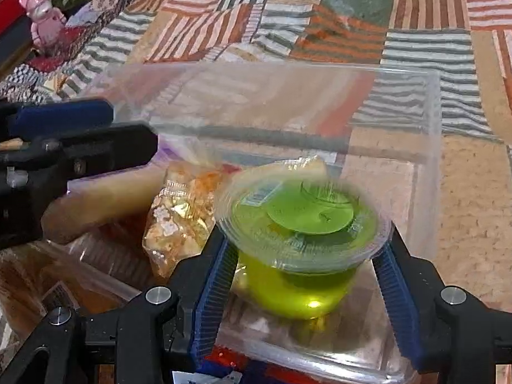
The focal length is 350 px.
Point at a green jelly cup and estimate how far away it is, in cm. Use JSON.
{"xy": [304, 234], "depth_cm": 10.3}
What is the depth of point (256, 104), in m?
0.300
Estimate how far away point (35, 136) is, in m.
0.128
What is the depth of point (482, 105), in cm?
32.2
